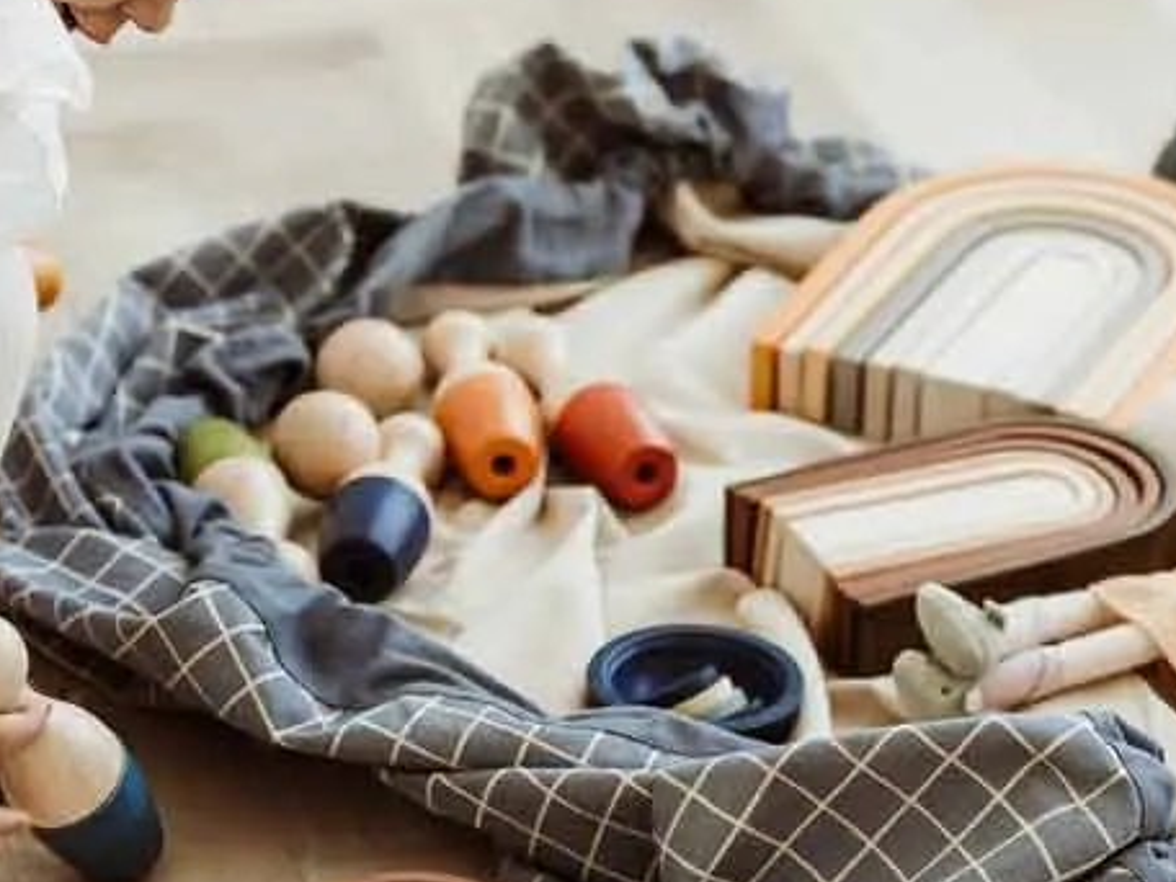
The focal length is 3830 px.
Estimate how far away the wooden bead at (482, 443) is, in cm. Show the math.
Edge pixels: (470, 368), (513, 500)
Real size ≈ 7.2 cm
Apparent size = √((513 - 470)² + (500 - 368)²) = 139 px
Distance from the camera = focal length × real size / apparent size = 3830 × 7.2 / 139 = 198.4 cm
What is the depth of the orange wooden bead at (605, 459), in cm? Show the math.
Edge pixels: (560, 402), (657, 513)
Real size ≈ 7.7 cm
Apparent size = √((657 - 560)² + (513 - 402)²) = 147 px
Distance from the camera = focal length × real size / apparent size = 3830 × 7.7 / 147 = 200.6 cm
